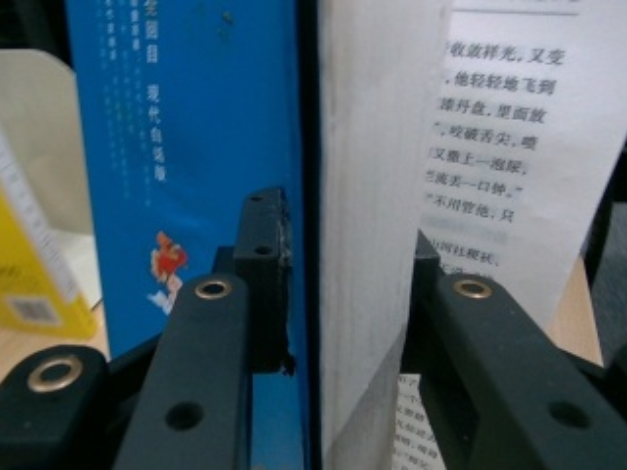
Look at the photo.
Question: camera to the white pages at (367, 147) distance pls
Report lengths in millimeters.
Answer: About 64 mm.

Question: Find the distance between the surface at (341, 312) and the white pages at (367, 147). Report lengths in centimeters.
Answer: roughly 2.6 cm

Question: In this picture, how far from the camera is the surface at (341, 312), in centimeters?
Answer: 6.9 cm or so.

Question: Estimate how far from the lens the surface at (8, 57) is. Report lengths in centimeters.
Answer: Somewhere near 28.8 cm.

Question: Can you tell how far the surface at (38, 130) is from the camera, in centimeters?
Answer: The camera is 32.4 cm from the surface at (38, 130).

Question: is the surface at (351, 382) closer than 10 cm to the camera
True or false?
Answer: True.

